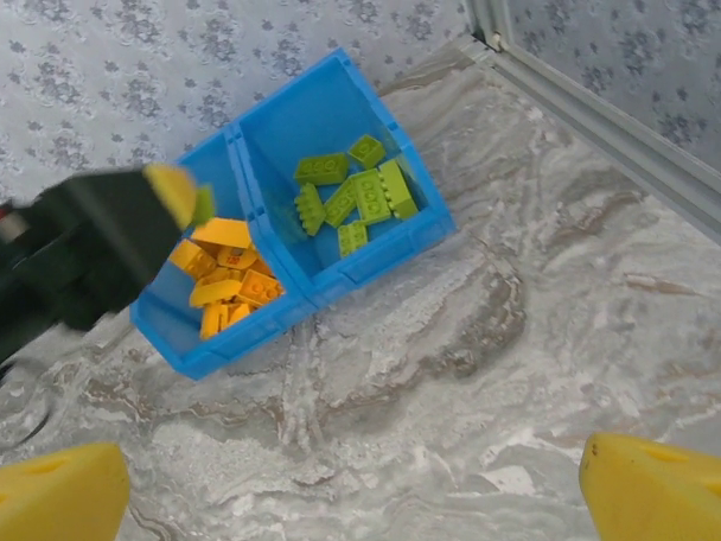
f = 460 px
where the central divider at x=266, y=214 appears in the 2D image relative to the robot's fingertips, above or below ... Above
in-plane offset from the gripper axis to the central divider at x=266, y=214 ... Left by 75 mm, down by 49 mm
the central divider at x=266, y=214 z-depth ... 421 mm
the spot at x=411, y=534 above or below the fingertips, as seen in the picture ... Below
